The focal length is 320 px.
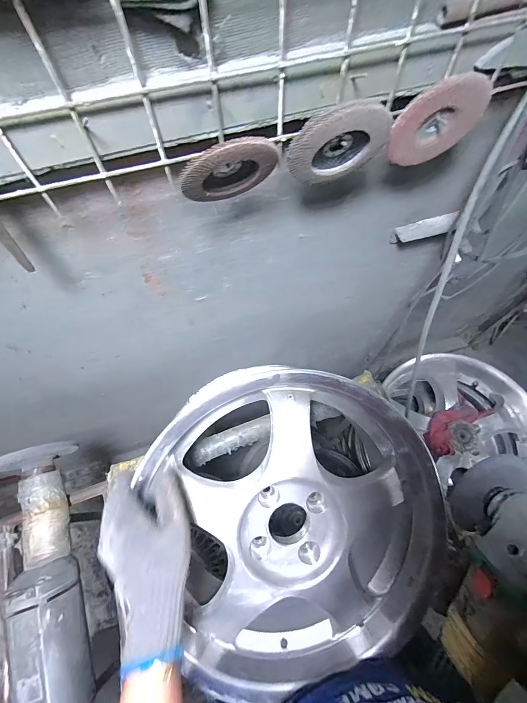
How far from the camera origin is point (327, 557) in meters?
0.437

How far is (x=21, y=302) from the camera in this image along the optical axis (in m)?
0.444

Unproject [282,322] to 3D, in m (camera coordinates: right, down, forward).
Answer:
(0.043, -0.065, 0.705)

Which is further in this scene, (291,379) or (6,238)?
(291,379)

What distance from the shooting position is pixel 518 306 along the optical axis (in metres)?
1.130

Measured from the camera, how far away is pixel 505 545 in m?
0.312

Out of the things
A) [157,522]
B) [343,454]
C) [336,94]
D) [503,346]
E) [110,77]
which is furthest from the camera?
[503,346]

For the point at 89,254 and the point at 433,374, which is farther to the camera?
the point at 433,374

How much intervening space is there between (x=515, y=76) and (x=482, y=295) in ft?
3.262

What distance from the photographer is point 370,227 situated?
0.524m

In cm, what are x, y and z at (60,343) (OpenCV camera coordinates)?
(-35.7, -1.4, 55.6)

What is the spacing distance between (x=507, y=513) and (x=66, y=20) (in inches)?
21.66

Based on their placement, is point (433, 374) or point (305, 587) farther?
point (433, 374)

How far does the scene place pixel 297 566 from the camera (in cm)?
43.8

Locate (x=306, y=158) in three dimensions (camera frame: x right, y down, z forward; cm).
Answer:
(4.1, -18.5, 30.3)

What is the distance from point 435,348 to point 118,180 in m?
1.386

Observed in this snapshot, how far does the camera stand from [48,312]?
484 millimetres

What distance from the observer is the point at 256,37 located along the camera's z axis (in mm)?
243

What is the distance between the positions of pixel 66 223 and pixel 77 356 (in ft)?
1.011

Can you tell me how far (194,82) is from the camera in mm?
246

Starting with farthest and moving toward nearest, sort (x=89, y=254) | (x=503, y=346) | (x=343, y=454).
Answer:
(x=503, y=346)
(x=343, y=454)
(x=89, y=254)

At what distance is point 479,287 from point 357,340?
597 millimetres

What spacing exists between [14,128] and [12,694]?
655 mm
